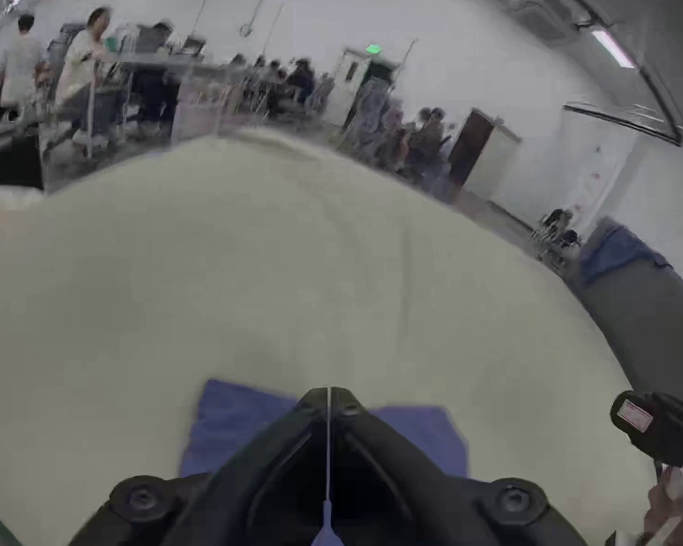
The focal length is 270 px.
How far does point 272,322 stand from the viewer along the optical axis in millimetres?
345

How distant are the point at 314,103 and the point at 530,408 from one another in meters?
4.84

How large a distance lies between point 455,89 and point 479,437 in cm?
740.7

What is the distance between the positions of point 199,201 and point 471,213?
567.2cm

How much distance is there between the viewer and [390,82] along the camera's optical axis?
5.44 metres

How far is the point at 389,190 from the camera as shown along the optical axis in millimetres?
1017

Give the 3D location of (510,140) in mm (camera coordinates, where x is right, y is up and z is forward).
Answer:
(4582, 3530, 5661)

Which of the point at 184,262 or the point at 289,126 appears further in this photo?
the point at 289,126

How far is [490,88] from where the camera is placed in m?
5.03

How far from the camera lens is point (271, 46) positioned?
5131 millimetres

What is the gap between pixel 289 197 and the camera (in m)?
0.64

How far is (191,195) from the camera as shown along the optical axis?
19.22 inches

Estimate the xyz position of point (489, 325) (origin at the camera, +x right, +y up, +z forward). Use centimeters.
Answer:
(34.9, -12.3, 56.0)

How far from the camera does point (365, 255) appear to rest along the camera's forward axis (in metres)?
0.57

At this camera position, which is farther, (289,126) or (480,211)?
(480,211)

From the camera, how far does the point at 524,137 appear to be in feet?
18.12

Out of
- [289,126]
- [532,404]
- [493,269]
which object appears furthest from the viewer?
[289,126]

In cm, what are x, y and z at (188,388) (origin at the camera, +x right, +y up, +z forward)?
(-15.9, -12.1, 23.2)

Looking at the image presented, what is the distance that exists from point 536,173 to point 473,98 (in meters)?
2.78

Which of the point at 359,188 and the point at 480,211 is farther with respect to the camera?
the point at 480,211

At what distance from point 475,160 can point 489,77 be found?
2.32m

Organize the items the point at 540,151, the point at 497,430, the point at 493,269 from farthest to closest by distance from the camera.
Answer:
the point at 540,151
the point at 493,269
the point at 497,430

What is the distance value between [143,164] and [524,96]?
8.15m
